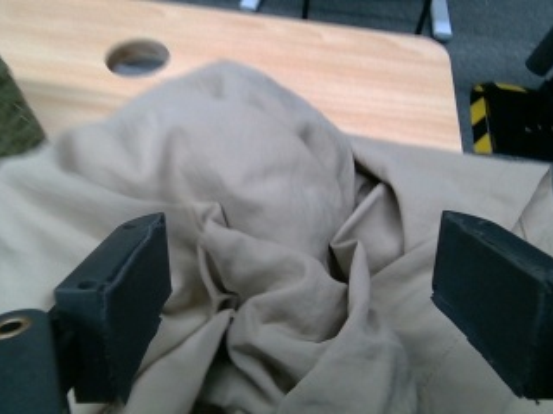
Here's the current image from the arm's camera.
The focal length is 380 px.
closer to viewer the surface at x=412, y=278 vs the surface at x=88, y=85 = the surface at x=412, y=278
the surface at x=412, y=278 to the surface at x=436, y=76 straight line = 8 inches
range to the surface at x=377, y=73 = 13 inches
the surface at x=215, y=33 observed depth = 13 inches
depth reading for the surface at x=436, y=76 = 13 inches
the surface at x=16, y=145 z distance from camera = 8 inches
the surface at x=393, y=80 camera depth = 13 inches
